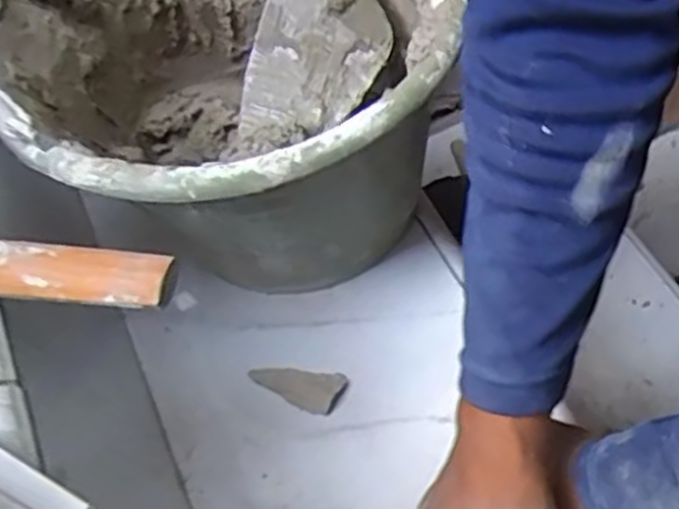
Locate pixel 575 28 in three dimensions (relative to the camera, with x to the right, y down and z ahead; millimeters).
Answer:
(104, -99, 318)

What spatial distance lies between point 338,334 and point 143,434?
7.26 inches

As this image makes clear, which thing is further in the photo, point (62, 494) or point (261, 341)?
point (261, 341)

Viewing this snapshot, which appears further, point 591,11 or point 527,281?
point 527,281

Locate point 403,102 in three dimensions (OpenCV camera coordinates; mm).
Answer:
(38, -83, 414)

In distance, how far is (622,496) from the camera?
13.97 inches

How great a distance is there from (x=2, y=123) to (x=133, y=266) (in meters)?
0.153

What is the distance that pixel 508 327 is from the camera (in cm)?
35.9

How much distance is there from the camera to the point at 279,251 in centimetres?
54.0

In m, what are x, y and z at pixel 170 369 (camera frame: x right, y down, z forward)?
(-0.114, 0.082, 0.578)

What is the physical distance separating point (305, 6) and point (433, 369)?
280mm

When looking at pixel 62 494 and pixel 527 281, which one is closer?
pixel 62 494

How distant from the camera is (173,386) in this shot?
57.5cm

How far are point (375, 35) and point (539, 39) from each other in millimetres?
254

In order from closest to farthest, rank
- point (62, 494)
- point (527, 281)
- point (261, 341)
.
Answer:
point (62, 494), point (527, 281), point (261, 341)

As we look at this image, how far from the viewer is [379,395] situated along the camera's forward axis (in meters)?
0.549

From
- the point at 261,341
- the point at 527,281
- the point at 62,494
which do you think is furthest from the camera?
the point at 261,341

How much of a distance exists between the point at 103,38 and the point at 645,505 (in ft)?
1.574

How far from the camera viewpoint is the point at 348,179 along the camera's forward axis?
47.8 centimetres

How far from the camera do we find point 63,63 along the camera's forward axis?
0.555m

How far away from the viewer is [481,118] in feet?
1.152

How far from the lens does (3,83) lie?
48.4 centimetres

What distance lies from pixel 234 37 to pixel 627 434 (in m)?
0.452
